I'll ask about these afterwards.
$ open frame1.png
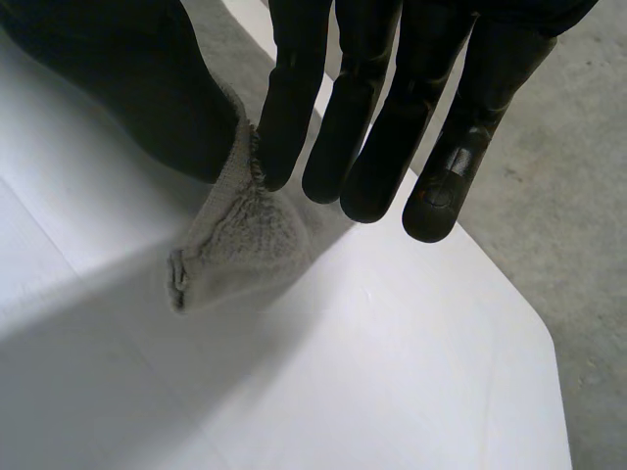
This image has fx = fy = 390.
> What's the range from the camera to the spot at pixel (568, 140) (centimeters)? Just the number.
52.8
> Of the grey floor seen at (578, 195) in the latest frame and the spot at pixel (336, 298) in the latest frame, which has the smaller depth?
spot at pixel (336, 298) in the latest frame
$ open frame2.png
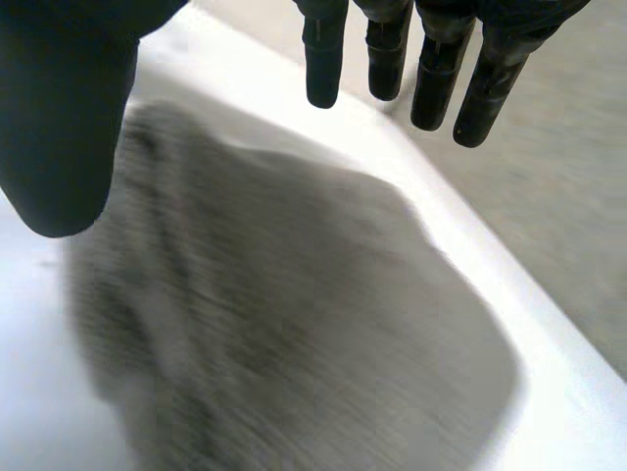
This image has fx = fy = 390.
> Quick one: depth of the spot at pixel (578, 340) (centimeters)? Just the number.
54.3
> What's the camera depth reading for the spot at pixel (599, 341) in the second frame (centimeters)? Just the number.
55.9
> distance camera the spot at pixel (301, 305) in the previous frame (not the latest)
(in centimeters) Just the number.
25.5
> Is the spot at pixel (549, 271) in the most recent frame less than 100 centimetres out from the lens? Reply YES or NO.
YES
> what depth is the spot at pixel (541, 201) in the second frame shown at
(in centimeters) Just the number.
64.8
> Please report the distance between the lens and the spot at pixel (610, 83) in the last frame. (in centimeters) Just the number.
60.0
